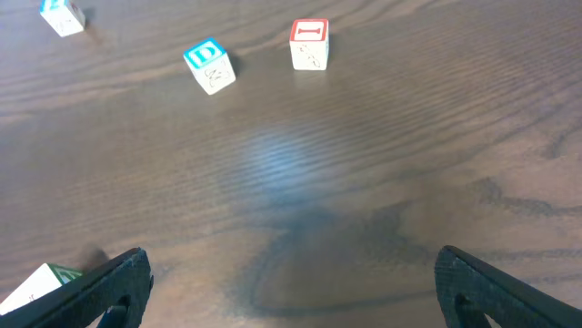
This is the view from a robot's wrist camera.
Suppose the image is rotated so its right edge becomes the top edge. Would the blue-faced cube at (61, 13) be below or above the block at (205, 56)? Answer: Below
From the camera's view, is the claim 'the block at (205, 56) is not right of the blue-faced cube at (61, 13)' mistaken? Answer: Yes
